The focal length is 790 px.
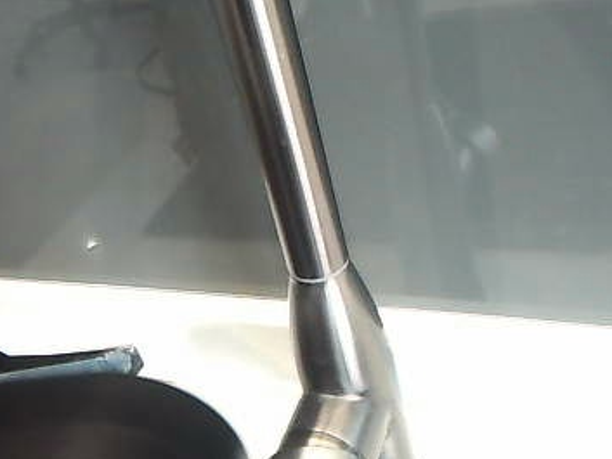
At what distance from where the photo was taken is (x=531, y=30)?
11.66 inches

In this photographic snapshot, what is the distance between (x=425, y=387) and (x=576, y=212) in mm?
131

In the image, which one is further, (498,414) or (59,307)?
(59,307)

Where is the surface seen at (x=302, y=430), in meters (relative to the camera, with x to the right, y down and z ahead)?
(-0.001, 0.079, 0.314)

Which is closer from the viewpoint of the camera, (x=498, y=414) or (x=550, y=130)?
(x=550, y=130)

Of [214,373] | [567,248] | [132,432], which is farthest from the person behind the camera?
[214,373]

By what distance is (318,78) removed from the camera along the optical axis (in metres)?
0.34

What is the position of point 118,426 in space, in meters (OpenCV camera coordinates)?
(-0.019, 0.020, 0.080)

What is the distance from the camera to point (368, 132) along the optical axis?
34.9cm

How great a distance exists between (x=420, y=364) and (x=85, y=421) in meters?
0.35

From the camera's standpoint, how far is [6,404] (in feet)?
0.27

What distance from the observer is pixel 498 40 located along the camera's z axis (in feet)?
0.99

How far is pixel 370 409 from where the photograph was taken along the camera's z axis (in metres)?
0.33

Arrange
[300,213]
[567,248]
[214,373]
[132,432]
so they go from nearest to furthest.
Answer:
[132,432], [300,213], [567,248], [214,373]

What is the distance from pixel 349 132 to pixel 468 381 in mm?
152

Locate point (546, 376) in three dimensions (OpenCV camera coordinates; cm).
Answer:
(12.2, 7.4, 39.9)

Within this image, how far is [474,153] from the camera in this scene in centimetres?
34.0

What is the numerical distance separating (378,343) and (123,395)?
0.25 m

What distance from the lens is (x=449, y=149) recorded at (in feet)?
1.12

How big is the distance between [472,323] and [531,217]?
7.7 centimetres

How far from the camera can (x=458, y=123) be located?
0.33 meters

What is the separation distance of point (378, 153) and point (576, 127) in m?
0.09

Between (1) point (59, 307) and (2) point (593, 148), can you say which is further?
(1) point (59, 307)
